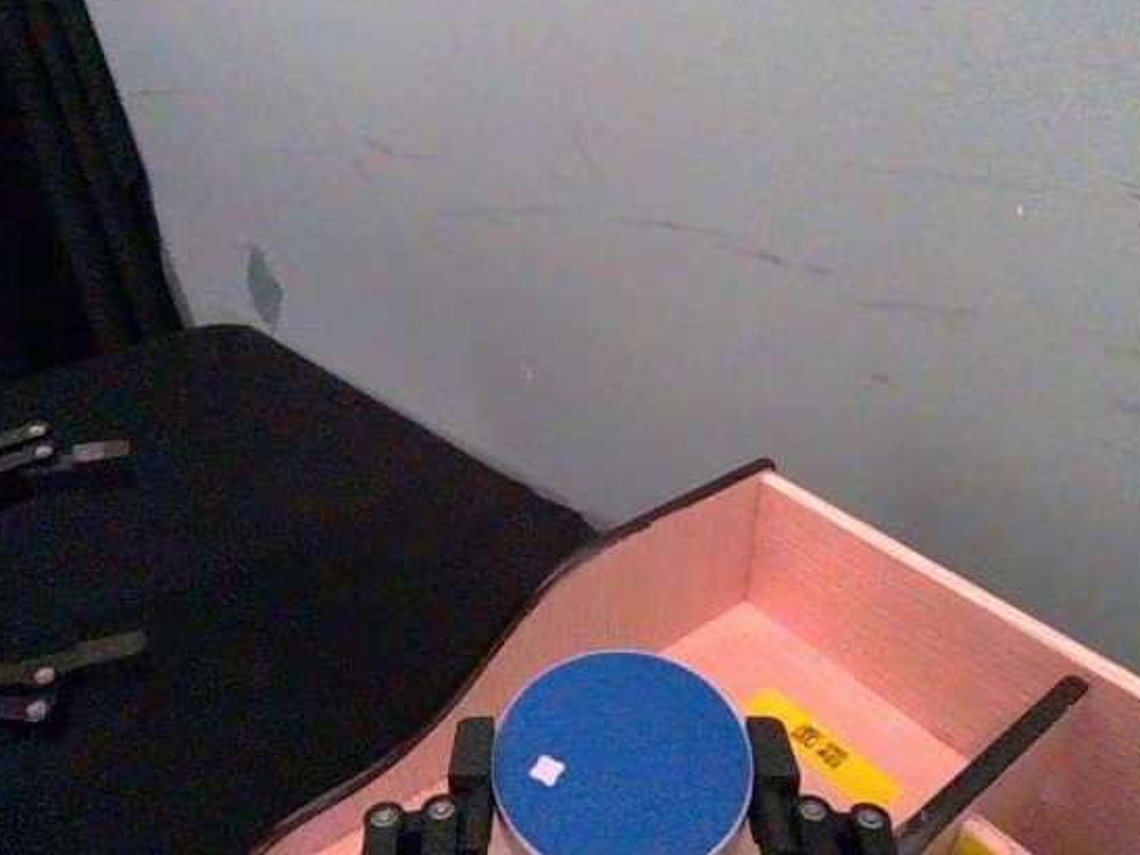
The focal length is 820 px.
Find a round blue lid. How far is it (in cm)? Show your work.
Pixel: (622, 753)
Opposite edges: (494, 767), (751, 767)
Apparent size = 751 - 494 = 257 px
Physical size ≈ 4.5 cm
Depth = focal length · physical size / apparent size = 820 · 4.5 / 257 = 14.4 cm
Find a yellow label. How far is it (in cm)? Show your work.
Pixel: (818, 747)
Opposite edges: (755, 697), (890, 804)
Apparent size = √((890 - 755)² + (804 - 697)²) = 172 px
Physical size ≈ 4.9 cm
Depth = focal length · physical size / apparent size = 820 · 4.9 / 172 = 23.4 cm
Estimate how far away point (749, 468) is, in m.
0.266
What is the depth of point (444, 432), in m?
0.569
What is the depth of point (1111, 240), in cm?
23.0
